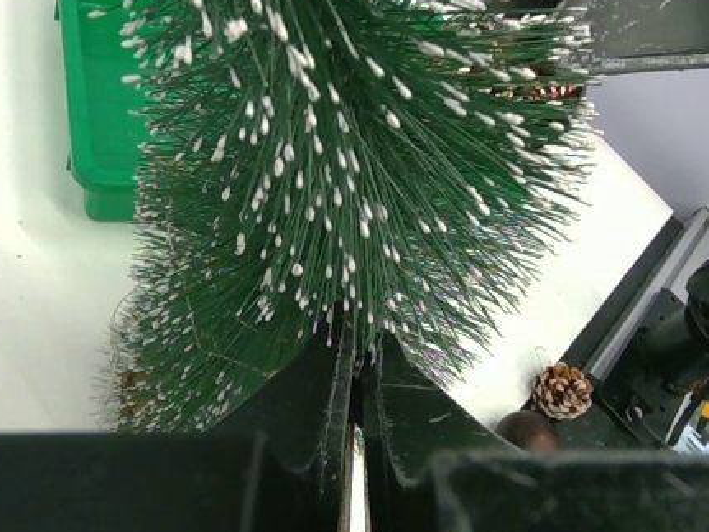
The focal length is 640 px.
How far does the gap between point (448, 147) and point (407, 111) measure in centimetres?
1.2

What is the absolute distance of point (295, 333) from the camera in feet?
0.50

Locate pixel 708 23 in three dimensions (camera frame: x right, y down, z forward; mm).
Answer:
(94, -64, 168)

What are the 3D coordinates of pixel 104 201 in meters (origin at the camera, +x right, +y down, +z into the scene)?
(-0.159, -0.041, 0.405)

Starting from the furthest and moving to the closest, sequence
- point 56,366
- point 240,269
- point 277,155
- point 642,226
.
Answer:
point 642,226 > point 56,366 > point 240,269 > point 277,155

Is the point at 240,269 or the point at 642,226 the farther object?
the point at 642,226

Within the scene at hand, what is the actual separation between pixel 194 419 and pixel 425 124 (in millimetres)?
106

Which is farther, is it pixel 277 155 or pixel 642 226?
pixel 642 226

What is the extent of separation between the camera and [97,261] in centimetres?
41.3

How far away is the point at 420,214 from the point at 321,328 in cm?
3.1

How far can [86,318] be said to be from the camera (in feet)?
1.28

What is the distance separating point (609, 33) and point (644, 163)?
76.1 cm

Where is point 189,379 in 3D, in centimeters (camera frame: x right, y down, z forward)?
(-4.6, 3.2, 18.1)

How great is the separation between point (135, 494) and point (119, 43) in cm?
55.7

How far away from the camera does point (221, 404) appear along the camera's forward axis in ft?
0.57

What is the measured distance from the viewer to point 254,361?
165mm

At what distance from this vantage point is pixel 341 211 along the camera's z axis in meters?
0.13

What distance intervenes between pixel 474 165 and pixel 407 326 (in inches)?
1.60

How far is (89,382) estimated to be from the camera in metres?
0.37

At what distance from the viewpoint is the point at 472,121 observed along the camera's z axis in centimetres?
12.8

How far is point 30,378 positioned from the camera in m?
0.36

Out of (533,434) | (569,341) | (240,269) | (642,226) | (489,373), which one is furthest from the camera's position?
(642,226)

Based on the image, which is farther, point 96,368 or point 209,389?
point 96,368
